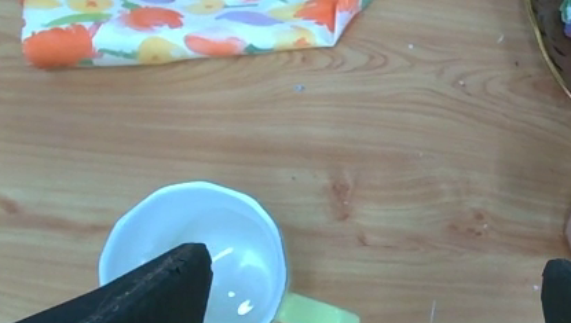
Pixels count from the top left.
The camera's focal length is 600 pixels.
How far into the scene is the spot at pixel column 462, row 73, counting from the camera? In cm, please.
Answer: Its depth is about 40.2cm.
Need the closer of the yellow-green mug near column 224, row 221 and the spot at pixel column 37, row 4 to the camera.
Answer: Going with the yellow-green mug near column 224, row 221.
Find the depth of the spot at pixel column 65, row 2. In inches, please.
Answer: I'd estimate 15.7in.
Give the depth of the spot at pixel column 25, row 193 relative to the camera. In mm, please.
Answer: Around 408mm.
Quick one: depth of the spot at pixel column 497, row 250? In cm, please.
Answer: It's about 36.8cm away.
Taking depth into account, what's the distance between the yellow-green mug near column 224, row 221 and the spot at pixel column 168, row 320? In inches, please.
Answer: Estimated: 7.1in.
